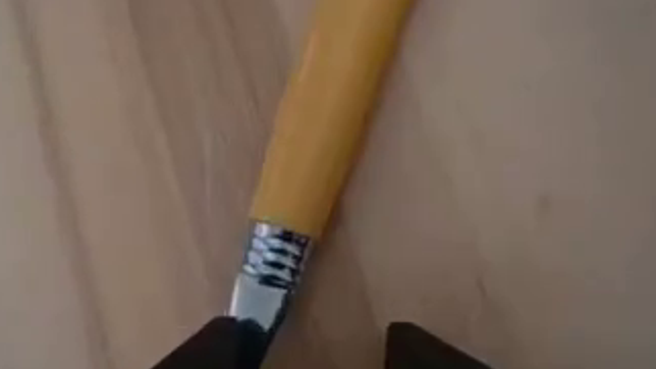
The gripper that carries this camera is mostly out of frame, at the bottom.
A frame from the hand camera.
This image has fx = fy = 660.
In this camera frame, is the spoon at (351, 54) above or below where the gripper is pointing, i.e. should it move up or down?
up
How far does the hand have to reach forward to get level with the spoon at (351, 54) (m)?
0.018 m
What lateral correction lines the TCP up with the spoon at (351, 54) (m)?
right by 0.004 m
